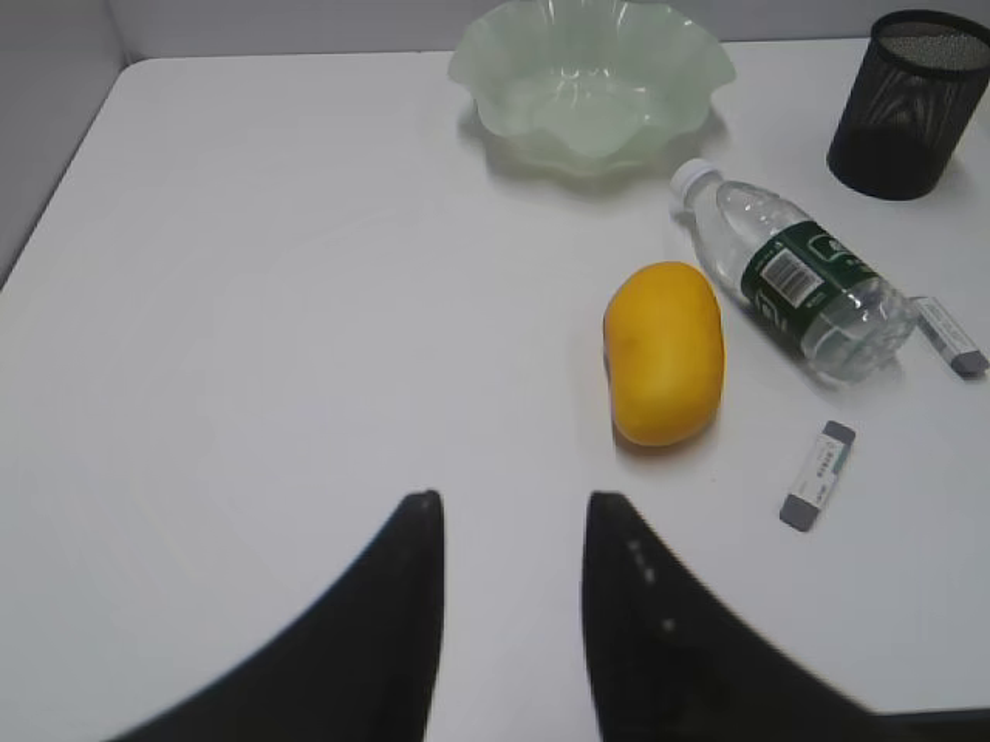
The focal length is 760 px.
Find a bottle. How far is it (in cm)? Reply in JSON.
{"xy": [761, 246], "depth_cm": 44.5}
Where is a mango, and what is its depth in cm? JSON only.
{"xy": [665, 348], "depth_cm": 39.1}
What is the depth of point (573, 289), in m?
0.488
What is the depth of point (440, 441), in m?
0.415
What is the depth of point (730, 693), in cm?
6.8
